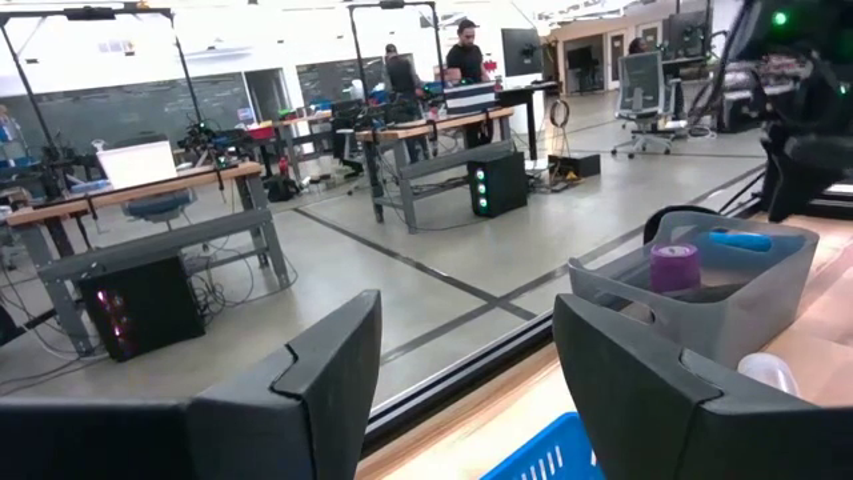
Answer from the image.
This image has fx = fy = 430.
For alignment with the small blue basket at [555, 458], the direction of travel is right.
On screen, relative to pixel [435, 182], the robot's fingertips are lower.
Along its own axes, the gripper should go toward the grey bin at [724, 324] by 199 mm to the right and 103 mm down.
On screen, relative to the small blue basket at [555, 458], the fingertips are higher.
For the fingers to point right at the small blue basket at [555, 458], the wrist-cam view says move down.
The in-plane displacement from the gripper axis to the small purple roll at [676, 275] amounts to 239 mm to the right and 123 mm down.
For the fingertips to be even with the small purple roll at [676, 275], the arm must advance 302 mm.
